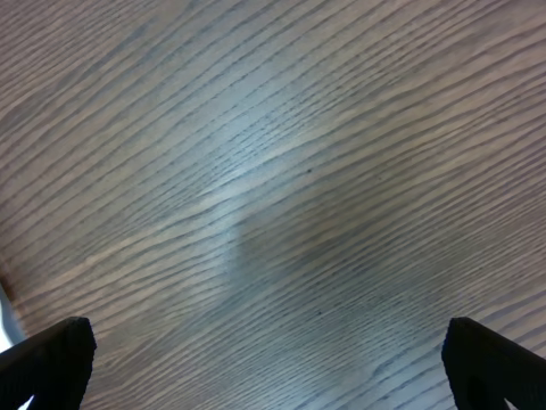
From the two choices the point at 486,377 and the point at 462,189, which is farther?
the point at 462,189

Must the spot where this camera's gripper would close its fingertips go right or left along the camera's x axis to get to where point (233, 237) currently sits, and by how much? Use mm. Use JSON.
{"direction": "left", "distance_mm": 24}

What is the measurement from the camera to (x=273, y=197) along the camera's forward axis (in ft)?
0.828

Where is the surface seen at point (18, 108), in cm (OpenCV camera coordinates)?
(-18.1, -6.9, 25.6)

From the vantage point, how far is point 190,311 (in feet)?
0.855

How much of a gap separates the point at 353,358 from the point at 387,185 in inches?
4.81

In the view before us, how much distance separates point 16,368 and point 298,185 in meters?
0.200

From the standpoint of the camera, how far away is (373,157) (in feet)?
0.813

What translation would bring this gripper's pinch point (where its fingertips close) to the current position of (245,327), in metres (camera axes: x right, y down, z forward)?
(-0.017, 0.052, 0.165)

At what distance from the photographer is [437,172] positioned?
9.72 inches

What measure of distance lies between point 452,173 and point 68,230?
0.882 ft

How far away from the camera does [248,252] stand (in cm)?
25.6

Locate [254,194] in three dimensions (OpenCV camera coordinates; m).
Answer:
(-0.013, -0.007, 0.253)

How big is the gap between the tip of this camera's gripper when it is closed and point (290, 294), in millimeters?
165

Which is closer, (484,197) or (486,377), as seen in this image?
(486,377)

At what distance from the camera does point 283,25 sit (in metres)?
0.244

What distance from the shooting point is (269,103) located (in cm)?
24.8

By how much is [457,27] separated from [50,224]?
30.9cm

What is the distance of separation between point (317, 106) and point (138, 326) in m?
0.200

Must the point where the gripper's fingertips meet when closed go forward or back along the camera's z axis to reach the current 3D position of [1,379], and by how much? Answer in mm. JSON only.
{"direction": "back", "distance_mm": 32}

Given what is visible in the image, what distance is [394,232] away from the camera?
9.87 inches

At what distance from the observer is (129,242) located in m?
0.259

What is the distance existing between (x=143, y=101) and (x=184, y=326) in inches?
6.30

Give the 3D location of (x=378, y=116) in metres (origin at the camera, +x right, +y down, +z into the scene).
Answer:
(0.069, -0.058, 0.246)
